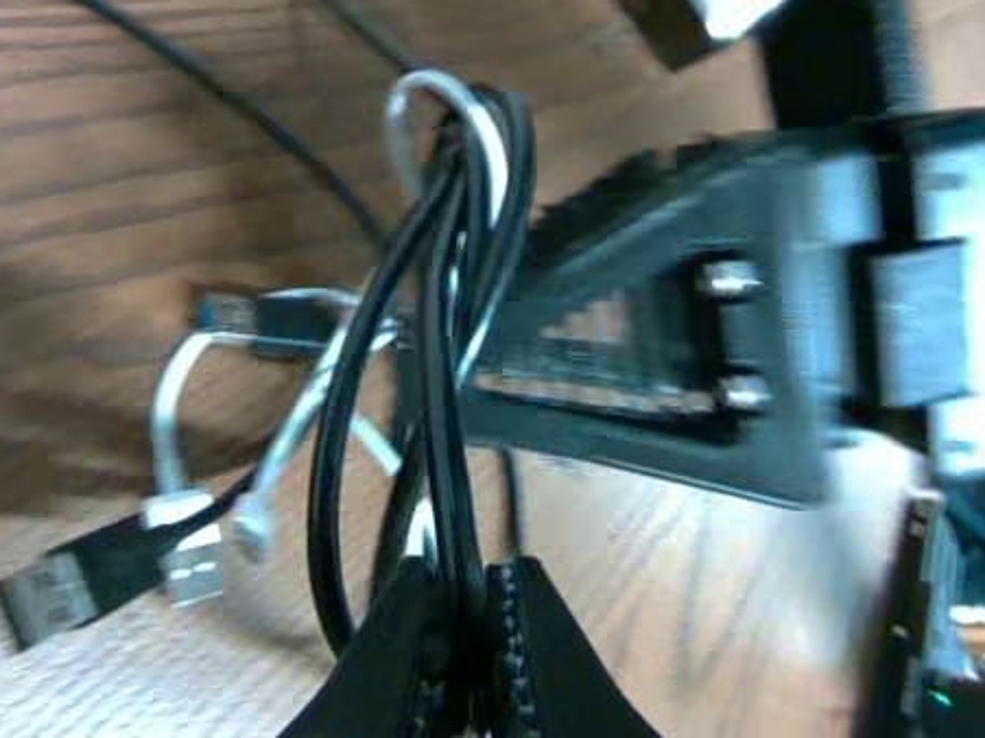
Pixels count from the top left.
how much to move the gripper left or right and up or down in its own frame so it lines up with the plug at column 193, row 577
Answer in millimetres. left by 67 / down by 53
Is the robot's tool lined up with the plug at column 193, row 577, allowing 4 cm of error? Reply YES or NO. NO.
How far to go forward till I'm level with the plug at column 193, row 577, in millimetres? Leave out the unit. 58
